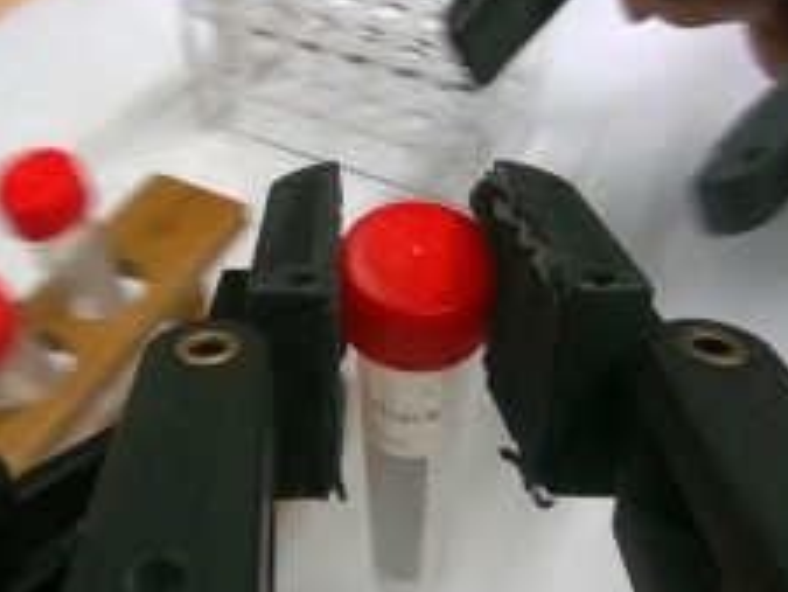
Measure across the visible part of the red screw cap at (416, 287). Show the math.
Real size ≈ 1.9 cm
Opposite edges: (416, 204), (416, 369)
Apparent size = 369 - 204 = 165 px
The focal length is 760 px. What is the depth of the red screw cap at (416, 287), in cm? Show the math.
Depth = focal length · real size / apparent size = 760 · 1.9 / 165 = 8.8 cm
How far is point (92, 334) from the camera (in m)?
0.196
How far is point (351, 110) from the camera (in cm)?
33.0
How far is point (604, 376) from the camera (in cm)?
7.3
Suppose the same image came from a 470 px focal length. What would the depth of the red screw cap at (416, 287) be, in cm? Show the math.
Depth = focal length · real size / apparent size = 470 · 1.9 / 165 = 5.4 cm
